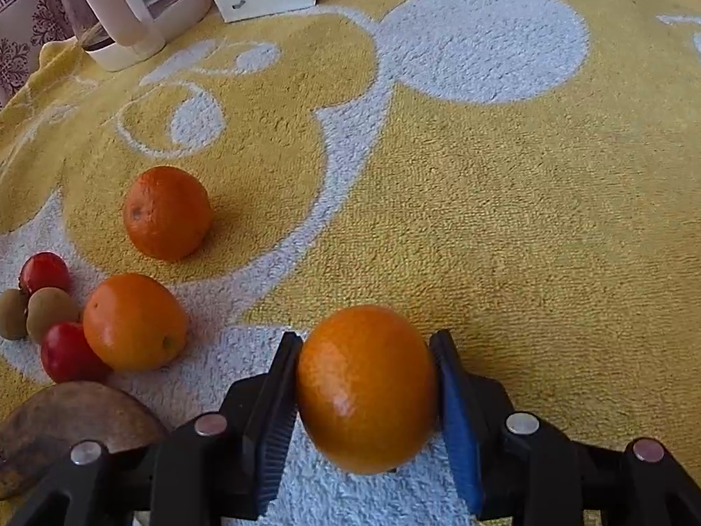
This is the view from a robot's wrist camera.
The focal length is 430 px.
Judging by the image, how wide do you think the orange at (366, 389) is, in cm? Digits only.
Answer: 3.4
